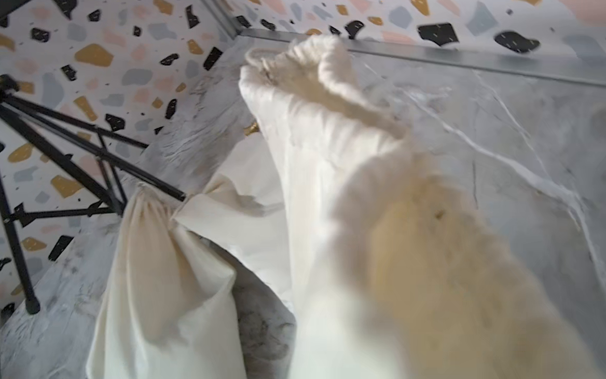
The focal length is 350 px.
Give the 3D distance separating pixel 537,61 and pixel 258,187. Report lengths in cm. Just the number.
33.2
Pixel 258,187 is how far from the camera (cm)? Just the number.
36.6
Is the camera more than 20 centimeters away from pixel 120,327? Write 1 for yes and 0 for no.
1
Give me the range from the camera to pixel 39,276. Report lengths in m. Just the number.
0.762
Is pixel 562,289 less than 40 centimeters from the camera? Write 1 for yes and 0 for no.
1
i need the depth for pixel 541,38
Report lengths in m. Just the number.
0.354
